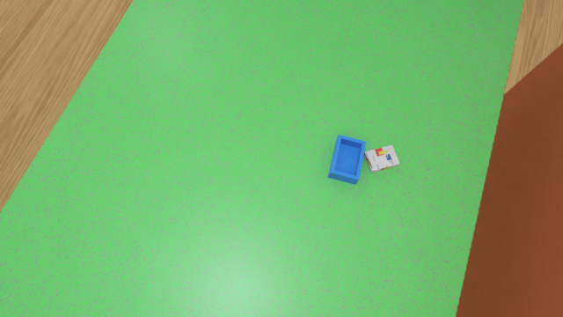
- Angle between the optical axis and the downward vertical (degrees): 20 degrees
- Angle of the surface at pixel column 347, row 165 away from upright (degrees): 90 degrees
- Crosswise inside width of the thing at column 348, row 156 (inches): 1.8 inches
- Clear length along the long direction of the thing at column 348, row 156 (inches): 2.8 inches
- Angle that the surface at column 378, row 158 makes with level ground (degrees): 0 degrees
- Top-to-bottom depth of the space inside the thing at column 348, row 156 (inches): 1.0 inches
